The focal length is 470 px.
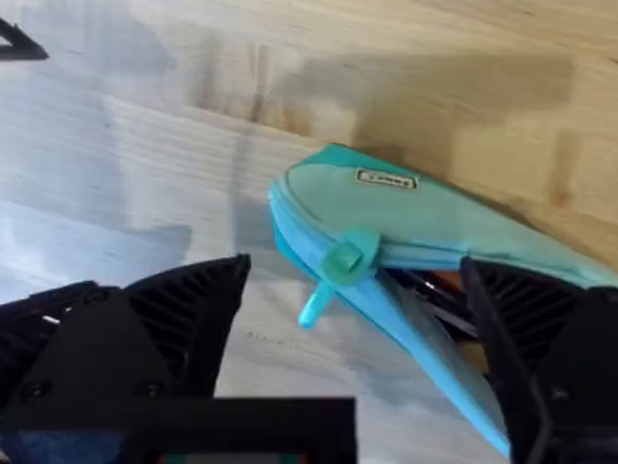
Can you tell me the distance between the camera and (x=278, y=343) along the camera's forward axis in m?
0.33

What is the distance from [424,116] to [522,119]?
0.193 feet

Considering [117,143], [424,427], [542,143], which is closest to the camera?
[542,143]

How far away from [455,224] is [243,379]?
0.19 meters

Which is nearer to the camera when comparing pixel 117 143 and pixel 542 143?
pixel 542 143

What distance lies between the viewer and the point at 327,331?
319mm

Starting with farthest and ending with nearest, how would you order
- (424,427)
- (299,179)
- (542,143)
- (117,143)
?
1. (424,427)
2. (117,143)
3. (542,143)
4. (299,179)

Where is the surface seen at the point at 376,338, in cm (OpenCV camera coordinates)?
(4.6, 7.2, 31.6)

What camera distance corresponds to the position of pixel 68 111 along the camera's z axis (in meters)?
0.31

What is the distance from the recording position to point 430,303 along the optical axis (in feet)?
0.74

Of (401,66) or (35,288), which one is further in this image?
(35,288)

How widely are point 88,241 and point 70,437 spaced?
0.794ft

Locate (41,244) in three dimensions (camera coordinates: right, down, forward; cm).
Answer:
(-17.5, 0.8, 32.7)

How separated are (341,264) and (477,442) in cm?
21.2

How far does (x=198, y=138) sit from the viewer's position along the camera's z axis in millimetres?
300

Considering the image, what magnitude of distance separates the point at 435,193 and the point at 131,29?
8.08 inches

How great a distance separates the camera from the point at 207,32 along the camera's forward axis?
28.5cm

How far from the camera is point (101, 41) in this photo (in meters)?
0.29

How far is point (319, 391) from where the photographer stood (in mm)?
330

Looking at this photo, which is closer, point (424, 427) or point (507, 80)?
point (507, 80)

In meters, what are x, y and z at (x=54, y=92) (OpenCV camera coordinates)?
(-0.156, -0.087, 0.304)

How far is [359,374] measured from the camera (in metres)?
0.32

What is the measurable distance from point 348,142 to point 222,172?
0.268ft
